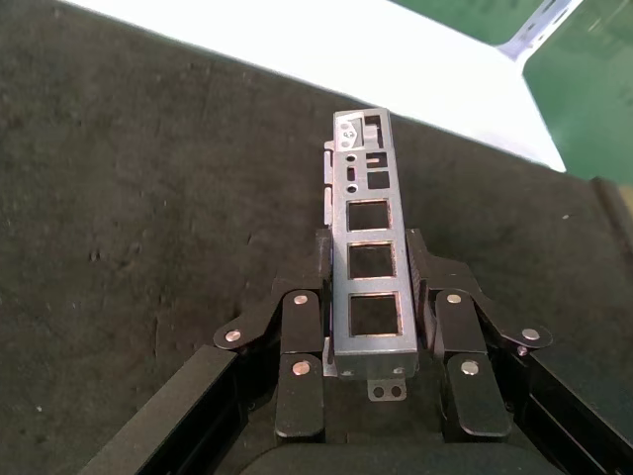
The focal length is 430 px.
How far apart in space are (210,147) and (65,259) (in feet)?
0.268

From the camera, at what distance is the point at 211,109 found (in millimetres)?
222

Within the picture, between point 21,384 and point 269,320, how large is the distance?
0.269 ft

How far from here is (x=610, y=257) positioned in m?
0.314

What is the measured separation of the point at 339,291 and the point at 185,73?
151 millimetres

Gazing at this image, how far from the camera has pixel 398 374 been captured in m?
0.140

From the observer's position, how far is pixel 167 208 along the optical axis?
0.184 meters

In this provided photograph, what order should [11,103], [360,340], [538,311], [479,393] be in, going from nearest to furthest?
1. [479,393]
2. [360,340]
3. [11,103]
4. [538,311]

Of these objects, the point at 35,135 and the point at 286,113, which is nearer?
the point at 35,135

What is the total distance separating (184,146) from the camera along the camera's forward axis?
0.669 feet

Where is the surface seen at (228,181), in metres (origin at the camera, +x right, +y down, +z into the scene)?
(-0.040, -0.026, 0.204)

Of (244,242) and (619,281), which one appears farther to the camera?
(619,281)

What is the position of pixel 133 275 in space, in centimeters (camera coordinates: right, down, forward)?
(-6.8, 1.4, 16.4)

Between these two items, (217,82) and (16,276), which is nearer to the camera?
(16,276)

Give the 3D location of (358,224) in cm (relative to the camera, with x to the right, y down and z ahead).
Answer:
(1.6, -0.5, 16.5)

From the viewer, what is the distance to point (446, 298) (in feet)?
0.389

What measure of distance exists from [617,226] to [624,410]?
12.69 inches

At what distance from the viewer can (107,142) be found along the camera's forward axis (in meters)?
0.190

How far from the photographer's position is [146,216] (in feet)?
0.586

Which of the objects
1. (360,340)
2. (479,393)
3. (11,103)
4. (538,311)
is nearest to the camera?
(479,393)

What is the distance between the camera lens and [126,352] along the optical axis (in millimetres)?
149

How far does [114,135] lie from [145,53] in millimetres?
57

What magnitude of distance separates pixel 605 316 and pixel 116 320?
0.292m
